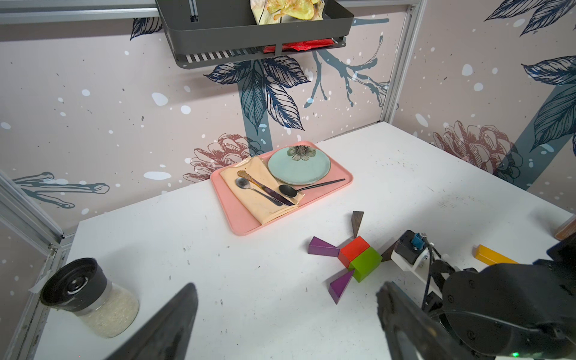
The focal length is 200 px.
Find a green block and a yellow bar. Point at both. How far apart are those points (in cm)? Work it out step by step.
Green block: at (369, 259), depth ≈ 39.7 cm
Yellow bar: at (487, 255), depth ≈ 41.5 cm
Offset in the image plane ≈ 25.0 cm
Depth offset = 41.5 − 39.7 = 1.8 cm
Distance = √(offset in the image plane² + depth offset²) = √(25.0² + 1.8²) = 25.1 cm
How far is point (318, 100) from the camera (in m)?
0.739
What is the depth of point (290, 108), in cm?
69.8
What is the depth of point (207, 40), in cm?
36.3
